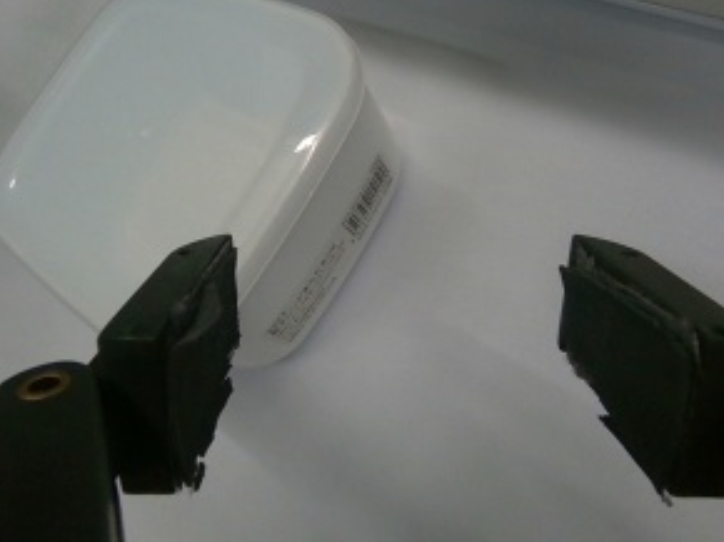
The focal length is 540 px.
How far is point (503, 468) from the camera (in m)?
0.16
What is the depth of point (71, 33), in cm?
32.6
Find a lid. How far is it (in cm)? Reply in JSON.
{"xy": [181, 136], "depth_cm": 16.6}
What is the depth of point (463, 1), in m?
0.23
